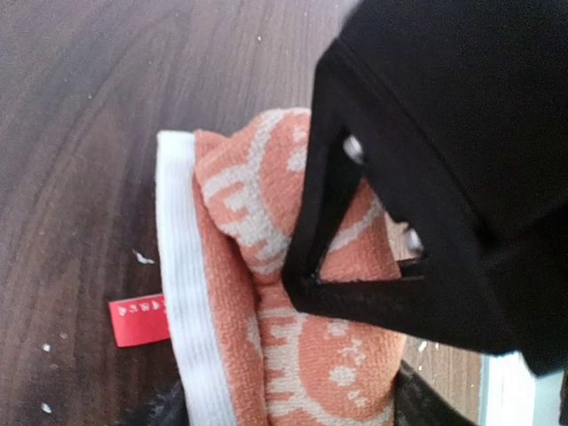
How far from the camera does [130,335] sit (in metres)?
0.088

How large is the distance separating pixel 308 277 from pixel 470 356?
0.185 metres

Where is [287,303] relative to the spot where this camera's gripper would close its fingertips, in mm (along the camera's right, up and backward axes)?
(-3, 25, -8)

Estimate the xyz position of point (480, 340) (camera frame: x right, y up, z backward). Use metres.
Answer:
(0.031, -0.019, -0.040)

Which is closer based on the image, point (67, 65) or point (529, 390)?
point (67, 65)

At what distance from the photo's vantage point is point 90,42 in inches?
4.21

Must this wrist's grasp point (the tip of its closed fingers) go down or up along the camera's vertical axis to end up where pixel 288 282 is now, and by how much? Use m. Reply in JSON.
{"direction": "up", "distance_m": 0.033}

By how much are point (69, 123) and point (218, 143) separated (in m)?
0.067

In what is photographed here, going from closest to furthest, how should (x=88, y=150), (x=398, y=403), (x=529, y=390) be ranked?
(x=398, y=403) → (x=88, y=150) → (x=529, y=390)

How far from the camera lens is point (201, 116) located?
129 mm

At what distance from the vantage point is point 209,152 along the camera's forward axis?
3.84 inches

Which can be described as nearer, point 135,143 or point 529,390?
point 135,143

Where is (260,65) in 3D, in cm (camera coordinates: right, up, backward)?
(-1.9, 9.3, -16.0)

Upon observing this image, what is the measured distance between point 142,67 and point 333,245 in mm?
122

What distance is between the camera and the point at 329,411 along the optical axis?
74 millimetres

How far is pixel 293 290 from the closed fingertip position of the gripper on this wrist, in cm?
3.1

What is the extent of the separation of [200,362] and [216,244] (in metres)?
0.037

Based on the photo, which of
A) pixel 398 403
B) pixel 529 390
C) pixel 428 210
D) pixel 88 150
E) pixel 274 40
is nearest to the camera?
pixel 428 210

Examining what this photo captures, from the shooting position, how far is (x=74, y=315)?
80 millimetres

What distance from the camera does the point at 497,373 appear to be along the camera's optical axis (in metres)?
0.203

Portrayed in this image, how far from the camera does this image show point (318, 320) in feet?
0.298

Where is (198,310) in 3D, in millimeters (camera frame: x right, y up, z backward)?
(-28, -27, -84)

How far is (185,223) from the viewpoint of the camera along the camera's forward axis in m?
0.092

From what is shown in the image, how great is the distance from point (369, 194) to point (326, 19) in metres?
0.221

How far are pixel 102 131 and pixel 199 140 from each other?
45mm

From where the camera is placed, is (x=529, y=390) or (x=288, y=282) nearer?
(x=288, y=282)

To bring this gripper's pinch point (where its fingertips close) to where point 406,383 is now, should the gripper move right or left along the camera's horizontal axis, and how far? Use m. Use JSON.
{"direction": "right", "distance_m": 0.032}
